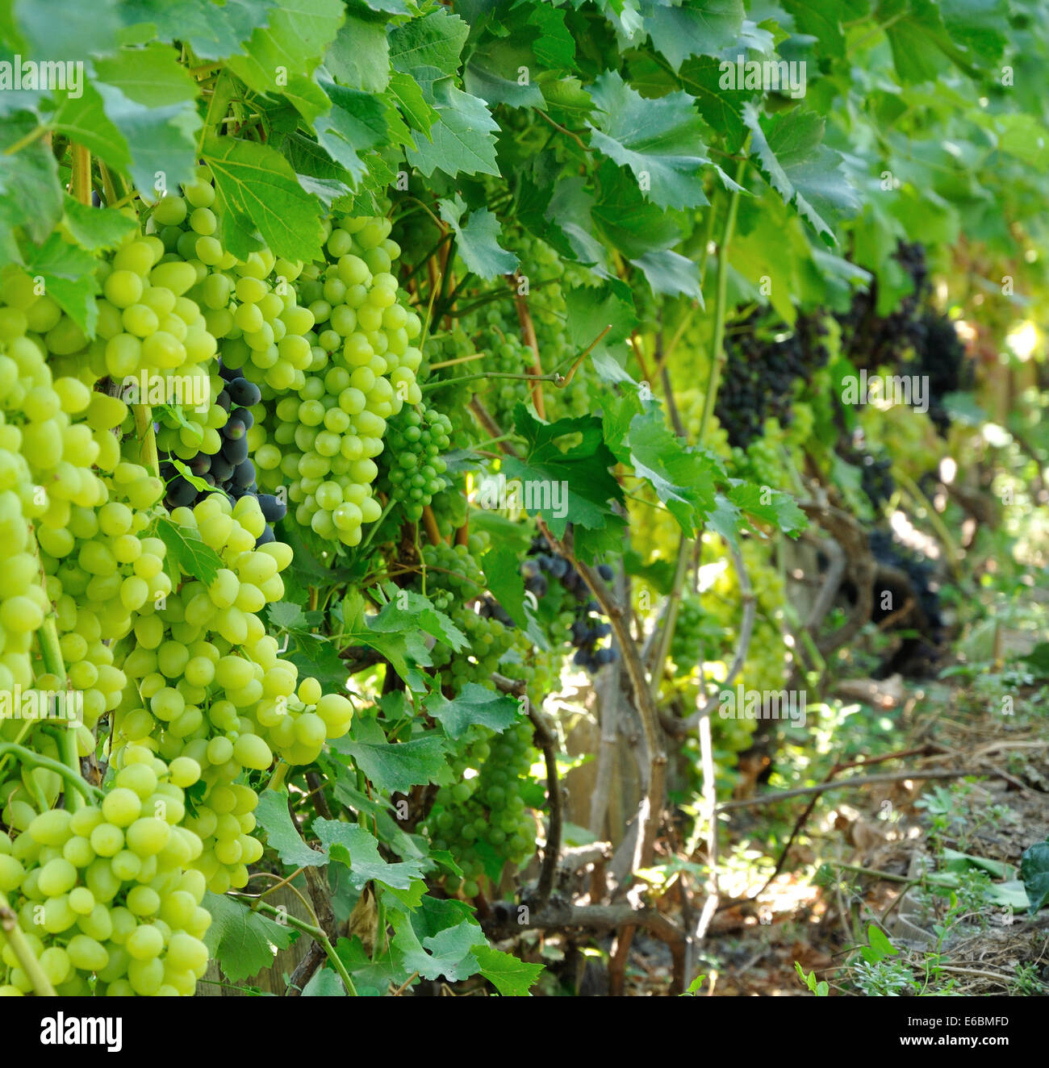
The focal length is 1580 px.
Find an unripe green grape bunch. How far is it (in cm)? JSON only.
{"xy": [223, 686], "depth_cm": 77.6}
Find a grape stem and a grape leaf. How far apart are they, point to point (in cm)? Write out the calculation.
Grape stem: at (643, 708), depth ≈ 129.9 cm
Grape leaf: at (802, 167), depth ≈ 115.0 cm
Difference in the image plane ≈ 42.5 cm
Depth difference = 129.9 - 115.0 = 14.9 cm
Total distance = sqrt(difference in the image plane^2 + depth difference^2) = sqrt(42.5^2 + 14.9^2) = 45.0 cm
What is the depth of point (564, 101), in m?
1.032
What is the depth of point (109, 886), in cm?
69.2
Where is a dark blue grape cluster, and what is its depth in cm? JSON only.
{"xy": [227, 457], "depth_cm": 84.7}
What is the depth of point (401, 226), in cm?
104.2
